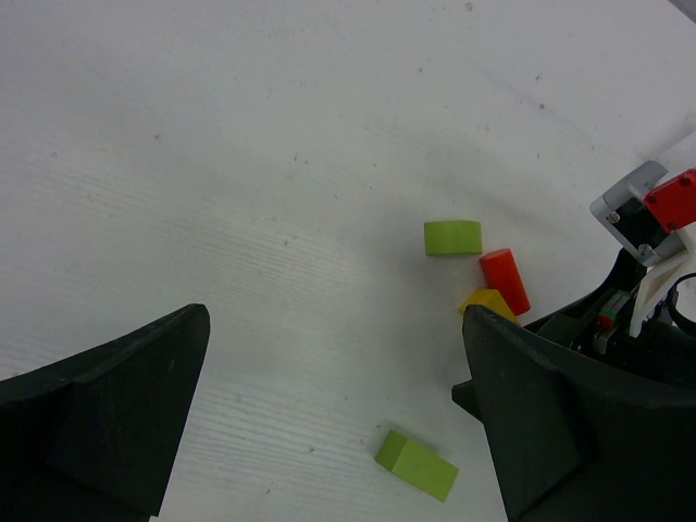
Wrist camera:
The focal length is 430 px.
Looking at this image, which object is closer to the gripper's fingertips: the yellow block seen at (x=496, y=299) or the green rectangular block seen at (x=402, y=456)? The green rectangular block
Is the curved green block seen at (x=448, y=238) positioned left of the gripper? (yes/no) No
Going by the picture alone, is the red block seen at (x=498, y=265) up or down from the green rectangular block seen at (x=402, y=456)? One word. Up
To widen the gripper's gap from the red block seen at (x=498, y=265), is a move to the left or to the right needed? Left
Moving the curved green block seen at (x=448, y=238) toward the green rectangular block seen at (x=402, y=456): up or down, as seen in the picture? Down
